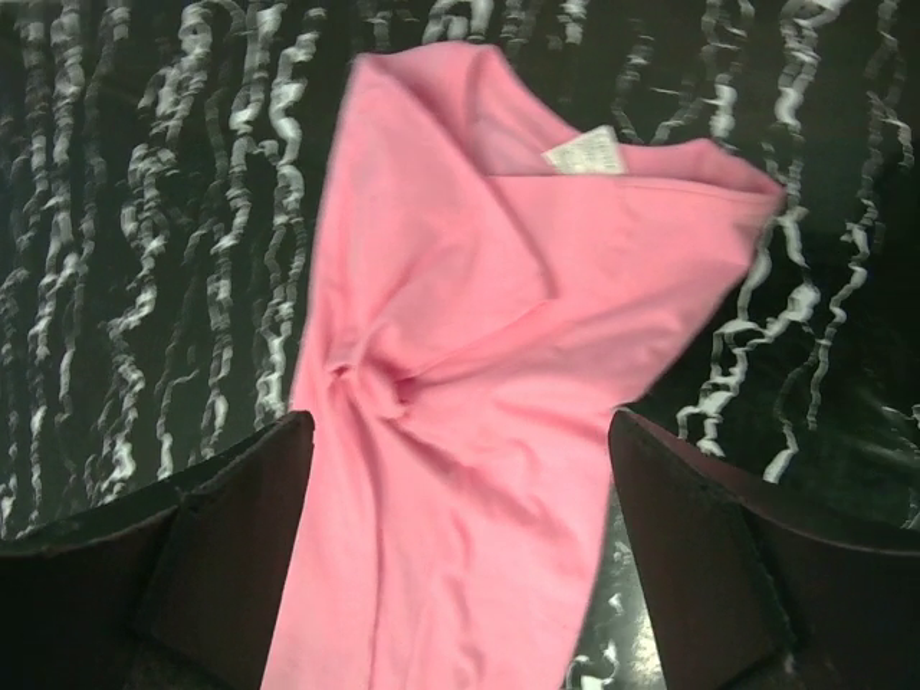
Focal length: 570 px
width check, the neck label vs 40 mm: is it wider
No

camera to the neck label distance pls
About 345 mm

